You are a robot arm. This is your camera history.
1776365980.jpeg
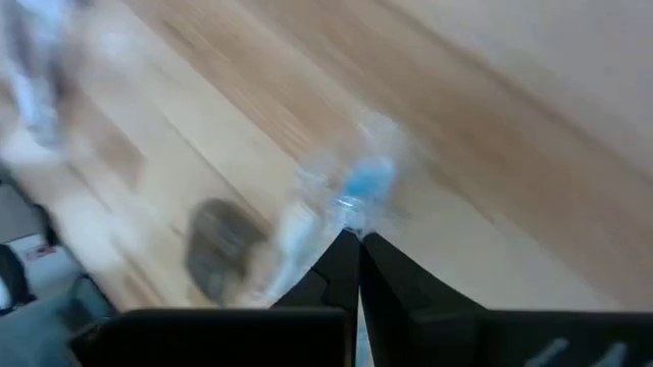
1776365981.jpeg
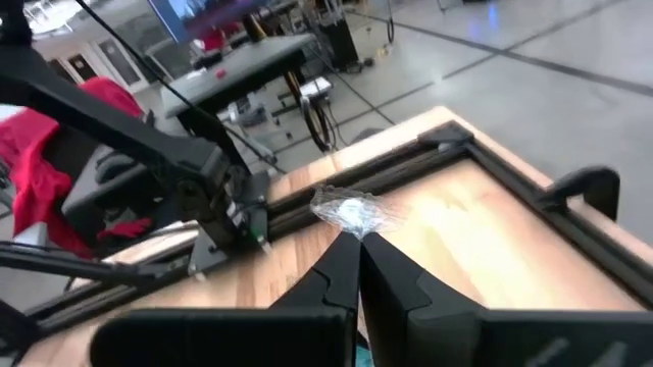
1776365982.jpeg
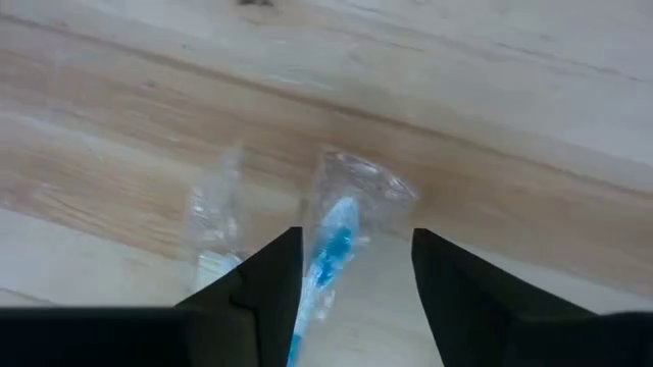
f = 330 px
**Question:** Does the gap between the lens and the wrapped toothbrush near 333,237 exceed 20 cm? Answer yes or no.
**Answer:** No

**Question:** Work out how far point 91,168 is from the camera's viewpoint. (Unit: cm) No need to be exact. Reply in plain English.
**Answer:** Roughly 13 cm from the viewpoint.

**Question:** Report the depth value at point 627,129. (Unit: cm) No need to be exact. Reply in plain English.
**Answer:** The depth is 10 cm.

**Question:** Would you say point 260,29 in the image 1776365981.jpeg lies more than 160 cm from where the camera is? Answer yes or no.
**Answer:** No

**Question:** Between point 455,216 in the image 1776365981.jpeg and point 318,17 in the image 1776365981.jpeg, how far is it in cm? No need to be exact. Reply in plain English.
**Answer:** Roughly 395 cm.

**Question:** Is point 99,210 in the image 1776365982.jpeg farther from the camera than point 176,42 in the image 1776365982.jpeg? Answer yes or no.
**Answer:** Yes

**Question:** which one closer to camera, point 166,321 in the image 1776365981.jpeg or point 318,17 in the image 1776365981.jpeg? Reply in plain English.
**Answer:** Point 166,321 in the image 1776365981.jpeg is closer to the camera.

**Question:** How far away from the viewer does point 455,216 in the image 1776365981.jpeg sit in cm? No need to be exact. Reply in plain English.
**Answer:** I'd estimate 39 cm.

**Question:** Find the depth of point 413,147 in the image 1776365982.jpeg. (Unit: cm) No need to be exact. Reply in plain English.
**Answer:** Approximately 11 cm.

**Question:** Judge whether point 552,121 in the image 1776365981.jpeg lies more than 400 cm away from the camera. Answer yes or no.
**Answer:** No

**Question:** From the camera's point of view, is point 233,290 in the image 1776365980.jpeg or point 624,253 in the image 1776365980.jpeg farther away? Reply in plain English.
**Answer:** That's point 233,290 in the image 1776365980.jpeg.

